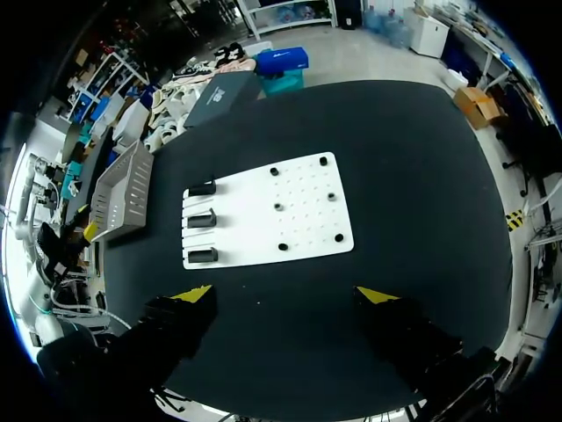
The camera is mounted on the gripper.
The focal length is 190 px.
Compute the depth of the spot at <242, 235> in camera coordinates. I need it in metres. 0.289 metres
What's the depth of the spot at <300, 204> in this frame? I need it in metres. 0.276 metres
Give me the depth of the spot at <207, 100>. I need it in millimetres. 589 millimetres
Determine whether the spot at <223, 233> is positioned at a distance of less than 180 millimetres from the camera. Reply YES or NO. NO
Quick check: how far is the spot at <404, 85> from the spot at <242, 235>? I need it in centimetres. 48.9 centimetres
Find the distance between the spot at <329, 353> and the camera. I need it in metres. 0.228 metres
